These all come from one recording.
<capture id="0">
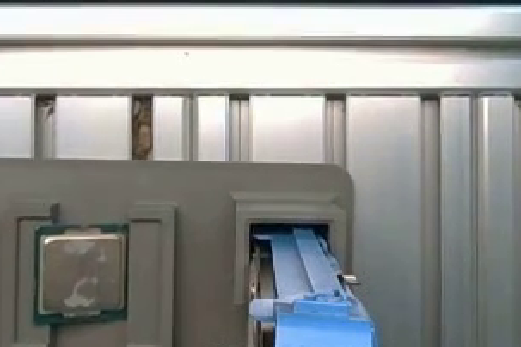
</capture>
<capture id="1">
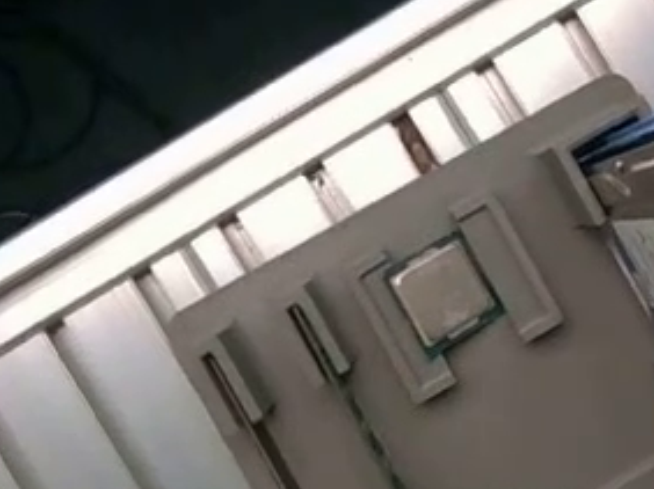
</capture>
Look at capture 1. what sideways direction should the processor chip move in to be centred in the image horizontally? left
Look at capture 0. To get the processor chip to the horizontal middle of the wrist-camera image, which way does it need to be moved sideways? right
